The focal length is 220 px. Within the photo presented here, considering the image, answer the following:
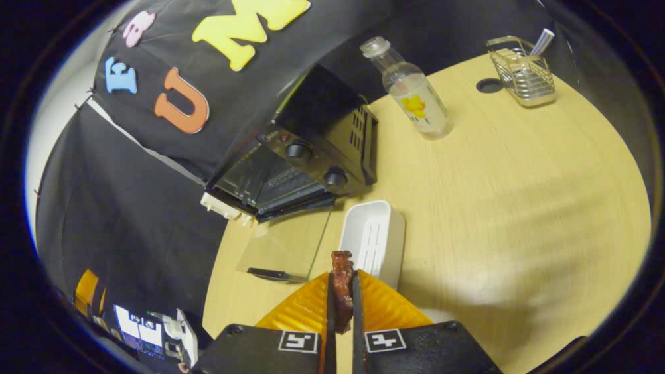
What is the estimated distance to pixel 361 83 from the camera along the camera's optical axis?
547mm

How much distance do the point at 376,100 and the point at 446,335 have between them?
1.912 feet

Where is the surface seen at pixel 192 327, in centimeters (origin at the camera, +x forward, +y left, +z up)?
(72.1, 79.3, -87.3)

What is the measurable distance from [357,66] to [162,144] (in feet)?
3.557

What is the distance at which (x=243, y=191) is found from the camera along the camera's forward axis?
0.461 m

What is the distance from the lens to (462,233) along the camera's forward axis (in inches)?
7.95

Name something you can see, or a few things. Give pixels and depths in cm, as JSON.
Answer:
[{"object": "oven", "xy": [304, 159], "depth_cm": 25.4}]

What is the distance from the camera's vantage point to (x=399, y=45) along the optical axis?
42.2 centimetres

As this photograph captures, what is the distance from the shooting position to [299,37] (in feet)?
1.458

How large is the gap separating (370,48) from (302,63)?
1.331 feet

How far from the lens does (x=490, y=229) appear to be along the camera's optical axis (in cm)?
17.9

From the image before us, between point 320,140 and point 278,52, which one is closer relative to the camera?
point 320,140

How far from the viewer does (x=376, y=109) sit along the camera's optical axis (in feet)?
1.624

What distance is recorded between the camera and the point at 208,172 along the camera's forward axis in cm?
103.0

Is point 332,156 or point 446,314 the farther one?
point 332,156

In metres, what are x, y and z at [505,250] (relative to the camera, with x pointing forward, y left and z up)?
(0.153, -0.175, -0.073)

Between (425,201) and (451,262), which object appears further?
(425,201)

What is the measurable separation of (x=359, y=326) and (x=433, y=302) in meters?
0.152
